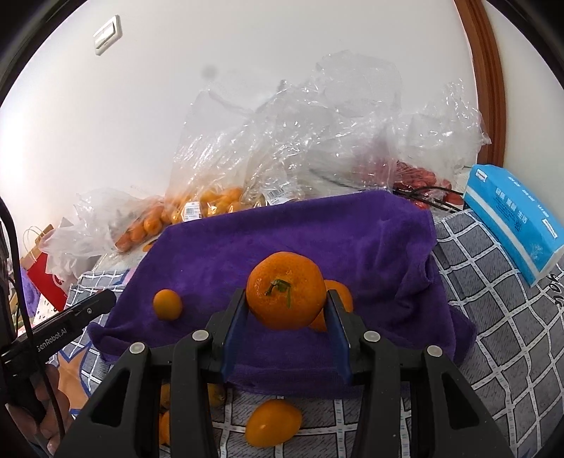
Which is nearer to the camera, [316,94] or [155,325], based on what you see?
[316,94]

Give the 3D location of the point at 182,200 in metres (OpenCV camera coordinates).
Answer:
(-0.196, -0.073, 0.371)

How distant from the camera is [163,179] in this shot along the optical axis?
0.419 metres

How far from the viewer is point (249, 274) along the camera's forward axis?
0.237m

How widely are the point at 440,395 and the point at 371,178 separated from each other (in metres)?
0.262

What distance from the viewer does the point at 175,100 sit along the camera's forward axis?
319mm

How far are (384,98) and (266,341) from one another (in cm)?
26.0

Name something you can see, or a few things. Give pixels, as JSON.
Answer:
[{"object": "white wall", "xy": [106, 134]}]

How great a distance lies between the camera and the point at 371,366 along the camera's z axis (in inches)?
2.38

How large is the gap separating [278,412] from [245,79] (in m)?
0.443

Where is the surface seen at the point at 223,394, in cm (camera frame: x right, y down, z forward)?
(-4.8, 11.8, 13.0)

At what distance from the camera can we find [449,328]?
0.105 metres

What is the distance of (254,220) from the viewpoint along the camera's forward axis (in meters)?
0.282

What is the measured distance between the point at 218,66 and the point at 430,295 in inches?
17.67

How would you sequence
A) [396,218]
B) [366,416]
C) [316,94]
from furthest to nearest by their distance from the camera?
1. [396,218]
2. [316,94]
3. [366,416]

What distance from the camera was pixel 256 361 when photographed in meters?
0.154

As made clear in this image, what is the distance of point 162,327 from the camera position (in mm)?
196

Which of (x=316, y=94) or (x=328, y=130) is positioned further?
(x=328, y=130)
